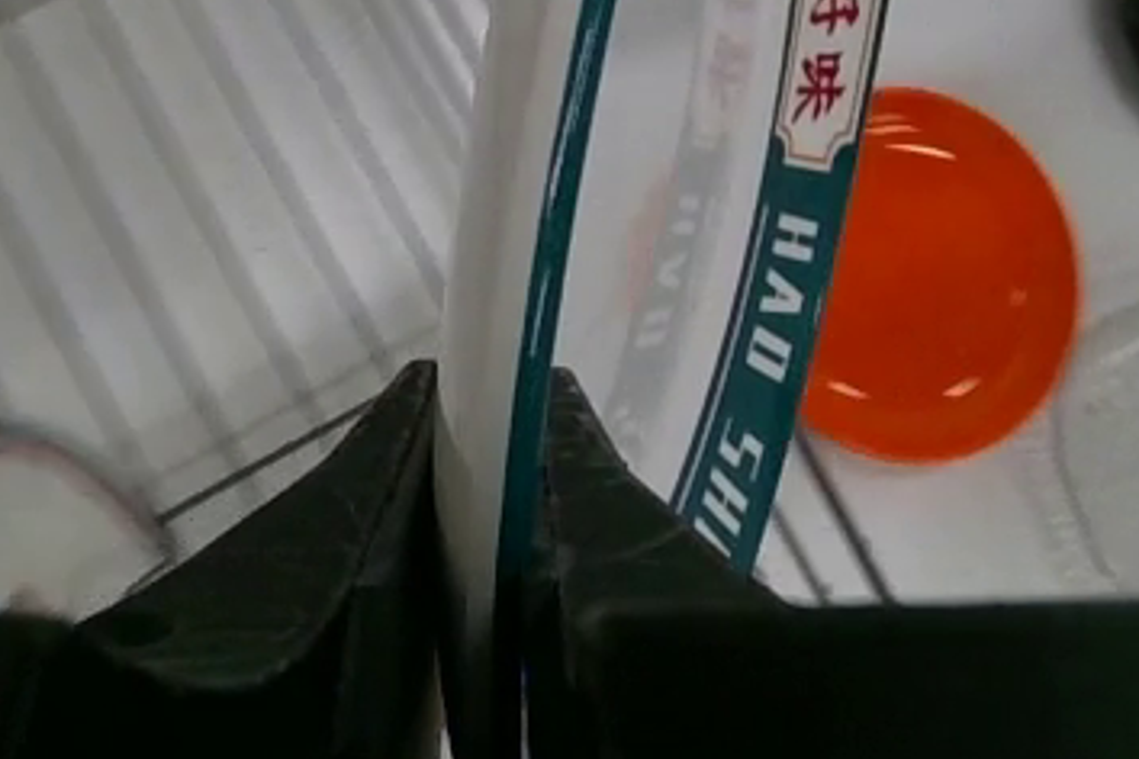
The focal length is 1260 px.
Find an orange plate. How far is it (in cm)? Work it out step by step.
Pixel: (957, 297)
Endpoints: (918, 460), (993, 124)
Apparent span = sqrt((993 - 918)**2 + (460 - 124)**2) = 344 px
Physical span ~ 14.4 cm
Depth = focal length * physical span / apparent span = 1260 * 14.4 / 344 = 52.7 cm
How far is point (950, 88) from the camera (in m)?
0.54
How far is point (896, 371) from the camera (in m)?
0.51
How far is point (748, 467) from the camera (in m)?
0.24
